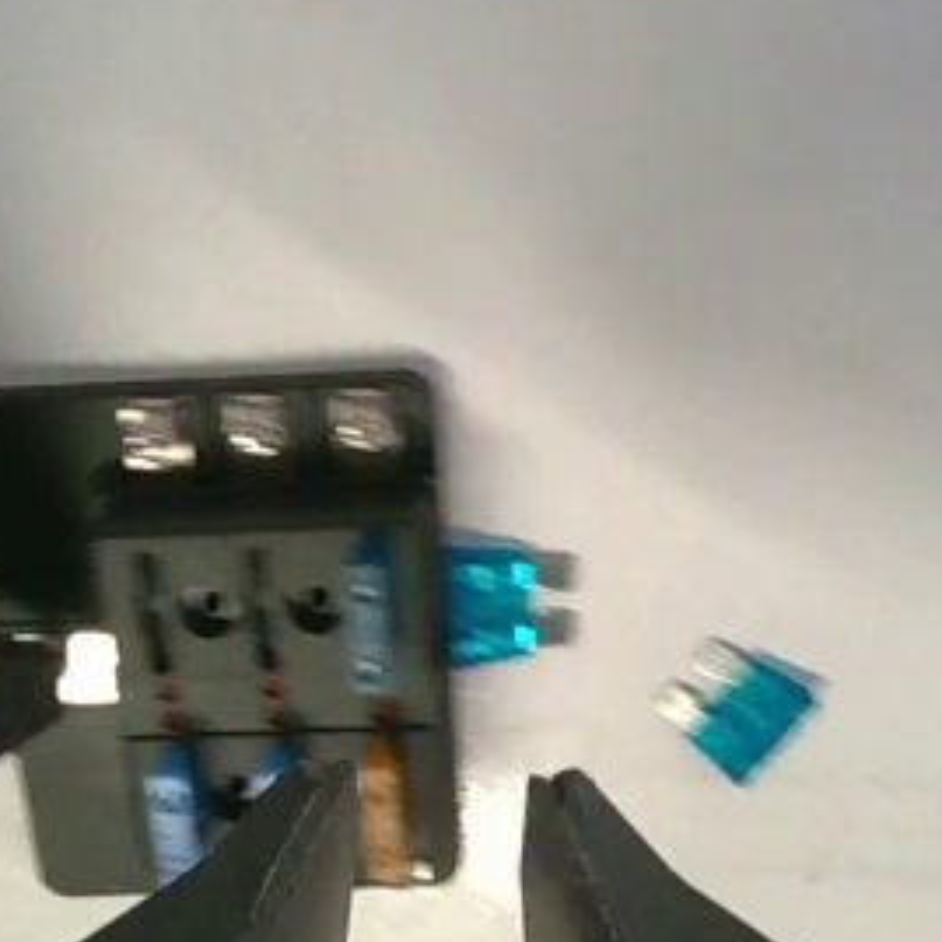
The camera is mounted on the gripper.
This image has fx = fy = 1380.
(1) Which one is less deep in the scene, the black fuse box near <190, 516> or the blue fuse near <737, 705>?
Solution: the black fuse box
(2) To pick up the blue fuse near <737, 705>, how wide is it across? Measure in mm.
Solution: about 18 millimetres
